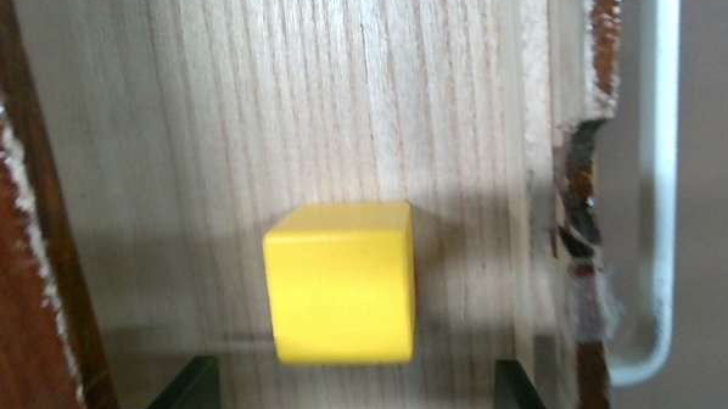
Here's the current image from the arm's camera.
Operator: How far to go forward till I'm level with the pulled-out drawer at <367, 89>, in centimetres? No need to be exact. Format: JSON
Robot: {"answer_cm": 5}
Operator: How should I move — left/right, up/down — so the gripper aims at the pulled-out drawer at <367, 89>, in centimetres? No need to be exact. Format: JSON Count right and down as positive.
Robot: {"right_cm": 0, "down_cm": -10}
